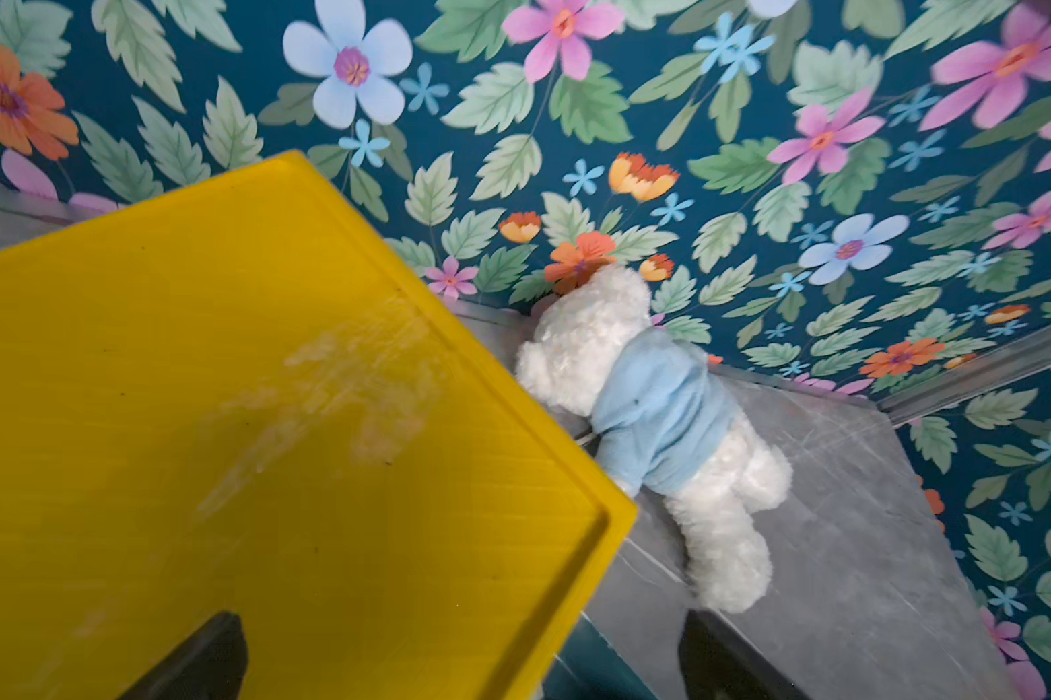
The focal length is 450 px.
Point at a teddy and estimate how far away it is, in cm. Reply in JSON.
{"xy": [603, 366], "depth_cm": 39.8}
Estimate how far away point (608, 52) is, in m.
0.31
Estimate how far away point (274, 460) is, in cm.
13.6
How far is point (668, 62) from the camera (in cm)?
31.8
